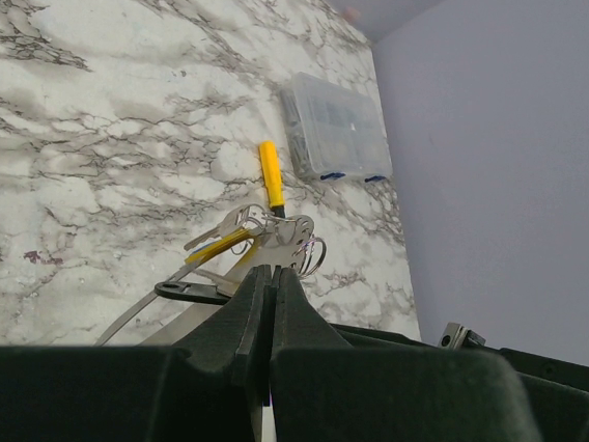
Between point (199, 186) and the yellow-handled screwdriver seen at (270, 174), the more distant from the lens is the yellow-handled screwdriver seen at (270, 174).
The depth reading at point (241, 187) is 455 mm.
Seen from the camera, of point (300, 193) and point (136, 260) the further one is point (300, 193).
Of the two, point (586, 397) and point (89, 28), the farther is point (89, 28).
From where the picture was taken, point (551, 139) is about 632 mm away.
